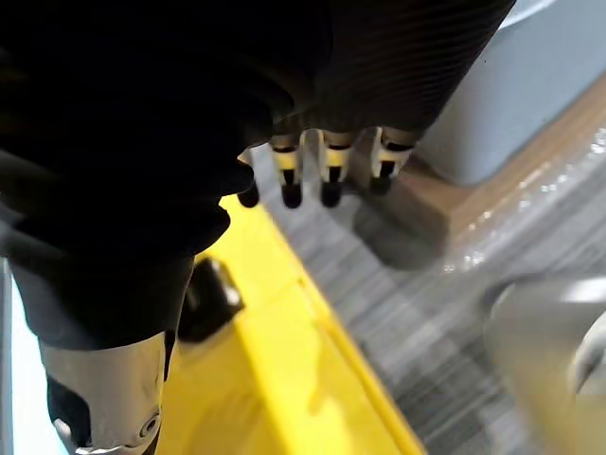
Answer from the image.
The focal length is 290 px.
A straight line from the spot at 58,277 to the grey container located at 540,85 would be 45 centimetres long.
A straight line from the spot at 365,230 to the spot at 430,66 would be 61 centimetres long.
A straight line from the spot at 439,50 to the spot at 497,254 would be 60 centimetres long.
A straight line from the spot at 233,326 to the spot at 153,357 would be 43 centimetres long.
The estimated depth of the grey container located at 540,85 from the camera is 32 centimetres.
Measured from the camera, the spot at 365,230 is 66 centimetres away.
